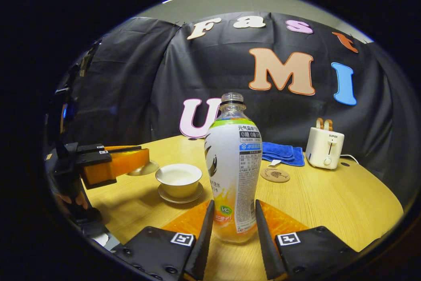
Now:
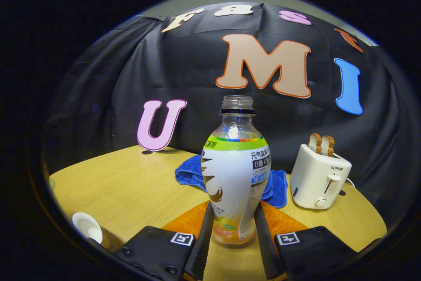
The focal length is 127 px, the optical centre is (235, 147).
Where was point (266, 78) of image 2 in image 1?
[284, 82]
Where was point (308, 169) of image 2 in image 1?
[315, 139]
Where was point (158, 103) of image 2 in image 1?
[198, 100]
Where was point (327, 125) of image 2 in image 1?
[330, 114]
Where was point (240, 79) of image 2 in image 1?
[265, 83]
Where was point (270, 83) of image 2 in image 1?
[286, 86]
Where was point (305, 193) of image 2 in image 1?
[315, 155]
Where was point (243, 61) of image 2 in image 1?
[267, 70]
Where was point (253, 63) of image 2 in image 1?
[274, 71]
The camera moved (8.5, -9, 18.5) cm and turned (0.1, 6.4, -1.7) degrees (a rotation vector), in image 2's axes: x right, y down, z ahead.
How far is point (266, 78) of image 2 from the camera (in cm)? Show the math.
Match in image 1: (284, 82)
Lens distortion: too large to triangulate
Depth ≈ 40.8 cm
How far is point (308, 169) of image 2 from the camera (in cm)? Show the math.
Match in image 1: (315, 139)
Lens distortion: too large to triangulate
Depth ≈ 27.1 cm
